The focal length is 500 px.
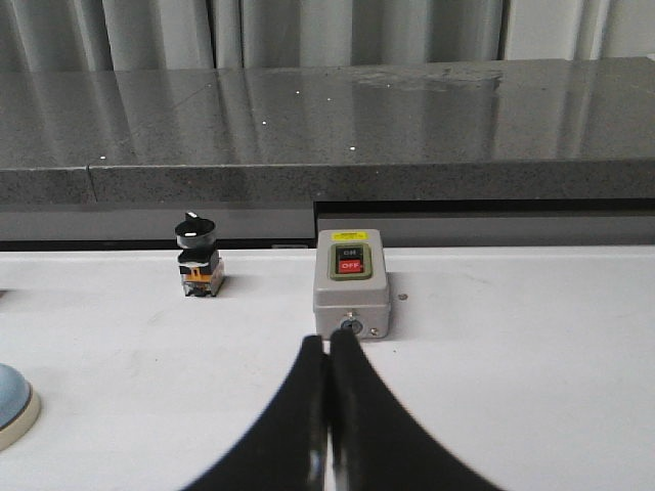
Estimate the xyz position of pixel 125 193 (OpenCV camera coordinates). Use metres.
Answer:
(-0.201, -0.040, 0.513)

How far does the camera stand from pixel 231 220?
536 mm

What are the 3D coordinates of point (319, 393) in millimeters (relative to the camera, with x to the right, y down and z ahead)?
(-1, 27, 86)

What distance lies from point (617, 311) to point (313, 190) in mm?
286

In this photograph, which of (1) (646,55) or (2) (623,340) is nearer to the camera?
(2) (623,340)

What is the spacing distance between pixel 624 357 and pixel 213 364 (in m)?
0.303

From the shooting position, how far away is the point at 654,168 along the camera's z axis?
0.469 m

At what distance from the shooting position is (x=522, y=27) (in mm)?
1001

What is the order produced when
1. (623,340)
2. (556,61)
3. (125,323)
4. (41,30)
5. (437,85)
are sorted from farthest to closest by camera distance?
(41,30) → (556,61) → (437,85) → (125,323) → (623,340)

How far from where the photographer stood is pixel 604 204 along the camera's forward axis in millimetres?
499

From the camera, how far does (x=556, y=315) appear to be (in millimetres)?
419

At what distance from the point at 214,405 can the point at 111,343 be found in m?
0.118

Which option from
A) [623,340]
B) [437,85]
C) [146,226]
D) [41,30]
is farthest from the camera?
[41,30]

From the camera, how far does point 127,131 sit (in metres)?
0.615

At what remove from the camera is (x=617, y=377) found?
0.354 metres

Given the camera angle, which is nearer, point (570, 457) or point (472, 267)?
point (570, 457)

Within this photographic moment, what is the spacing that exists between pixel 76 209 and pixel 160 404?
282 mm

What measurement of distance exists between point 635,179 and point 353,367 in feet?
1.579

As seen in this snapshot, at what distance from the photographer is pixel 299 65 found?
1114 millimetres

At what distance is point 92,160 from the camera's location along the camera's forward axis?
52.1 centimetres

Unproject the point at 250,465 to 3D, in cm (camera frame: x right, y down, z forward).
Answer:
(-1.0, 3.0, 6.5)

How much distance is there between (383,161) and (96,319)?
0.297 meters

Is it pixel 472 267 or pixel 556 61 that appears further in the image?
pixel 556 61
